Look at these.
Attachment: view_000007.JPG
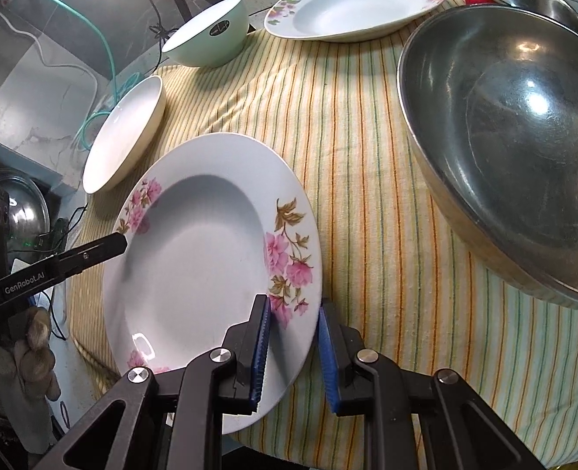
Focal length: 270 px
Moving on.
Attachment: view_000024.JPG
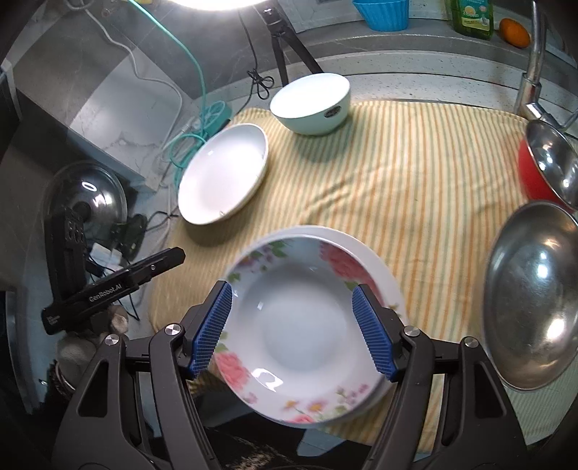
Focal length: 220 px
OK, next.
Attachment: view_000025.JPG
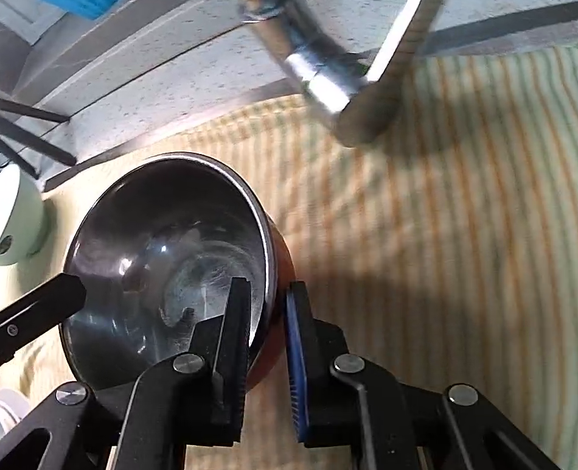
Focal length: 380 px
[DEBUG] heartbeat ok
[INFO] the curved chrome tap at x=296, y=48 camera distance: 0.180 m
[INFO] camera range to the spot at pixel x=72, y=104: 0.394 m
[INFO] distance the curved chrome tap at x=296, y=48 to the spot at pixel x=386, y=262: 0.120 m
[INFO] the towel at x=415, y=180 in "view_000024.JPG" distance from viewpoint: 0.199 m
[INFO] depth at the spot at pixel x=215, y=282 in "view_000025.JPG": 0.169 m
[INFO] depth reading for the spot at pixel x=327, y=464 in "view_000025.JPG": 0.161 m
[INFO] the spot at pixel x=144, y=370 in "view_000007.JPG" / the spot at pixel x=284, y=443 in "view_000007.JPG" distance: 0.092 m
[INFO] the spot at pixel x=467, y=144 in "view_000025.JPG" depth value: 0.169 m
